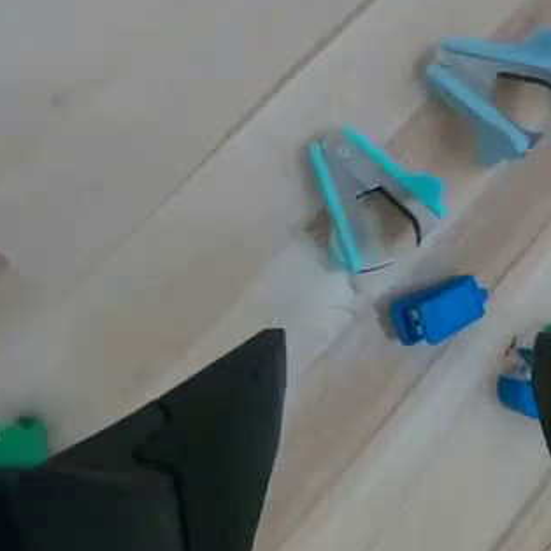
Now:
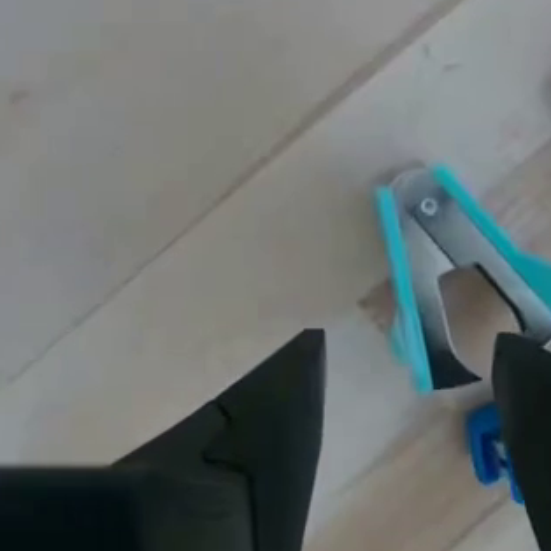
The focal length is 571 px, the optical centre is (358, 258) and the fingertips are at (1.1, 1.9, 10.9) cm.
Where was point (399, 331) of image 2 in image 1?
[334, 239]
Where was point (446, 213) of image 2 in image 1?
[356, 155]
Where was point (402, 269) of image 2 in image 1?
[332, 192]
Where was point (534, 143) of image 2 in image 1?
[408, 112]
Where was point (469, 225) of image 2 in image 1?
[372, 161]
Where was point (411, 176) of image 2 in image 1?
[330, 134]
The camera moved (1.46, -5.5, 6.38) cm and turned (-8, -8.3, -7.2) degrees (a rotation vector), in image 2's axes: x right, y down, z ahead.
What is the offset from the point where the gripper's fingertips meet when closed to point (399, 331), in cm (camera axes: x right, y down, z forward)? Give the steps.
Same point in image 1: (334, 239)
Lens distortion: small
Without the rotation = (334, 239) rotated by (8, 8.3, 7.2) degrees = (425, 160)
Shift in y = 160 - 331 = -171 px
Pixels from centre = 160 - 258 = -98 px
Depth = (focal length · move down - pixels from centre · move ahead) / shift = (571 · (-5.5) - (-98) · 6.38) / (-171) = (-3140.5 - (-625.24)) / (-171) = -2515.26 / (-171) = 14.7 cm
Right of the camera = (x - centre x) · depth / focal length = (399 - 358) · 14.7 / 571 = 1.1 cm
Down from the camera = (y - centre y) · depth / focal length = (331 - 258) · 14.7 / 571 = 1.9 cm
From the fingertips = (right, down, depth) - fingertips = (1.1, 1.9, 14.7) - (1.1, 1.9, 10.9) = (0.0, 0.0, 3.8) cm
Is that point where the fingertips would close? no
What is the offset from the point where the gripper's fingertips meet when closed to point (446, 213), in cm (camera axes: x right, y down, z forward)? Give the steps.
Same point in image 1: (356, 155)
Lens distortion: small
Without the rotation = (356, 155) rotated by (8, 8.3, 7.2) degrees = (459, 74)
Shift in y = 74 - 213 = -139 px
Pixels from centre = 74 - 258 = -184 px
Depth = (focal length · move down - pixels from centre · move ahead) / shift = (571 · (-5.5) - (-184) · 6.38) / (-139) = (-3140.5 - (-1173.92)) / (-139) = -1966.58 / (-139) = 14.1 cm
Right of the camera = (x - centre x) · depth / focal length = (446 - 358) · 14.1 / 571 = 2.2 cm
Down from the camera = (y - centre y) · depth / focal length = (213 - 258) · 14.1 / 571 = -1.1 cm
From the fingertips = (right, down, depth) - fingertips = (2.2, -1.1, 14.1) - (1.1, 1.9, 10.9) = (1.1, -3.0, 3.2) cm
Is that point where the fingertips would close? no
